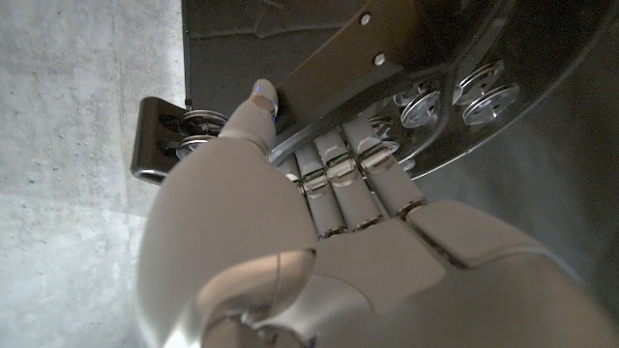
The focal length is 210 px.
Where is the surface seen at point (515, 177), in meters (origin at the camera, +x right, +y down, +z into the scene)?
(0.380, -0.004, 0.388)

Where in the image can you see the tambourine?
[425,87]

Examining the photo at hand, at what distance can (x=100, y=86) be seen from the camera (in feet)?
2.339

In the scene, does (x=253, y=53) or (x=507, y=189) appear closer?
(x=507, y=189)

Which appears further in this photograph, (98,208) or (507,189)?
(98,208)

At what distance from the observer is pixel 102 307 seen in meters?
0.873

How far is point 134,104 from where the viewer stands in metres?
0.800

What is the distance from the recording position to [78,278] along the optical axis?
79.1 centimetres

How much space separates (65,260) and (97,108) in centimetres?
49.5

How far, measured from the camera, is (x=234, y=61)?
0.707m

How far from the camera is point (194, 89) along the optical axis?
858 mm

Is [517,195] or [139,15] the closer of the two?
[517,195]

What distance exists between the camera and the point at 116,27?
713mm

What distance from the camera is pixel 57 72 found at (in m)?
0.631

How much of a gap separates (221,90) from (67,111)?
0.458 metres

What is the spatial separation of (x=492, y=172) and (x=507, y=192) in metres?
0.041

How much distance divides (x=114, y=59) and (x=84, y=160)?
33.1 centimetres

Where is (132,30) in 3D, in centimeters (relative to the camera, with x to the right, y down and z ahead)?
(-60.0, -47.7, 74.7)
